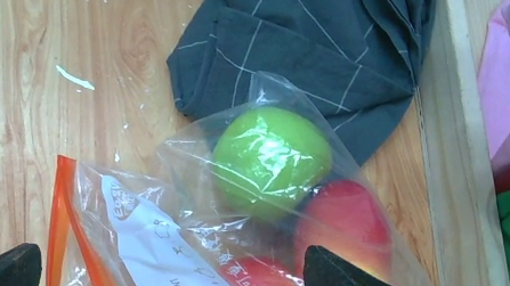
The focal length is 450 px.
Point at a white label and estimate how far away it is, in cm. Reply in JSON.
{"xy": [178, 284], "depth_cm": 24.6}
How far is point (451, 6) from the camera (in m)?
0.35
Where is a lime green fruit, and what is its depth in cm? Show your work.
Location: (273, 155)
Edges: (227, 202), (307, 120)
Size in the image = √((307 - 227)² + (202 - 120)²) = 115 px
Actual size ≈ 7.6 cm
Distance = focal length × actual size / size in the image = 450 × 7.6 / 115 = 29.7 cm
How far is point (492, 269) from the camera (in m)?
0.32
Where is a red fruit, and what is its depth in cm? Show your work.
Location: (343, 219)
Edges: (298, 223), (390, 232)
Size in the image = √((390 - 298)² + (232 - 223)²) = 92 px
Actual size ≈ 5.3 cm
Distance = focal length × actual size / size in the image = 450 × 5.3 / 92 = 25.9 cm
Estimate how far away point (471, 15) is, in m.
0.41
